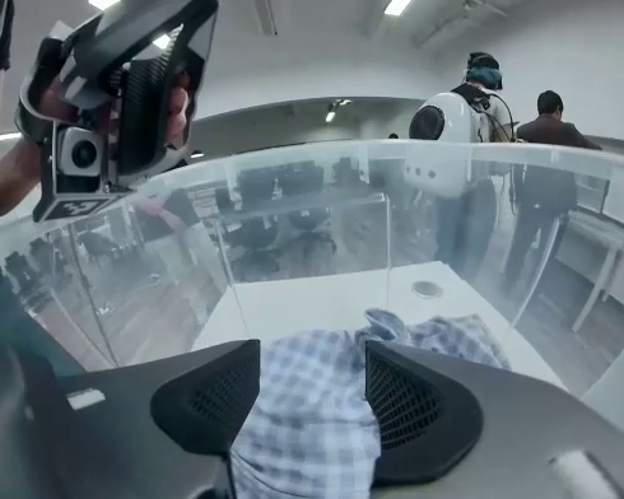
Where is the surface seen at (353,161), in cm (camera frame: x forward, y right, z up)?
(17.3, 4.0, 8.5)

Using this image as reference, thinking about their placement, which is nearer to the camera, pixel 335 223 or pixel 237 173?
pixel 237 173

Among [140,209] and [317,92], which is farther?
[317,92]

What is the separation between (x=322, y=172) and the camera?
0.175 m

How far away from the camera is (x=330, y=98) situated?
2.646 metres

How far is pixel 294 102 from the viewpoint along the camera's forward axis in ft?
8.716

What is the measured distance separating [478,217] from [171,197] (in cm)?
34.0

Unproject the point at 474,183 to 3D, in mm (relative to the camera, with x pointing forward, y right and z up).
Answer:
(174, 184, 73)

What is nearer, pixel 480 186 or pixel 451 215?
pixel 480 186

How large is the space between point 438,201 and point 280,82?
11.564 feet

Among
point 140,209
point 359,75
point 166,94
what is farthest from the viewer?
point 359,75

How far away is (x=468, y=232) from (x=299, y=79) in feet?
11.595

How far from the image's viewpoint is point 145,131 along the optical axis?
0.088 meters

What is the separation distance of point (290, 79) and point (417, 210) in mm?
3523

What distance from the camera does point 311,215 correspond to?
7.57 inches

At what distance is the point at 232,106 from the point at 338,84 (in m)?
1.756

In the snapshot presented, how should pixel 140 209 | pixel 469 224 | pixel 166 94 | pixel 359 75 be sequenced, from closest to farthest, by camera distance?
pixel 166 94 → pixel 140 209 → pixel 469 224 → pixel 359 75

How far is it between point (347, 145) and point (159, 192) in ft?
0.649

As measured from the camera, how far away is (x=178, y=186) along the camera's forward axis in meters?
0.169

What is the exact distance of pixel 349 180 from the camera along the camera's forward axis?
0.179m

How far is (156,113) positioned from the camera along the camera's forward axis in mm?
84

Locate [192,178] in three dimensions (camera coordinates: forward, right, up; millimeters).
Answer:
(168, -119, 71)

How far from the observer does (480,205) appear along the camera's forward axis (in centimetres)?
17.3
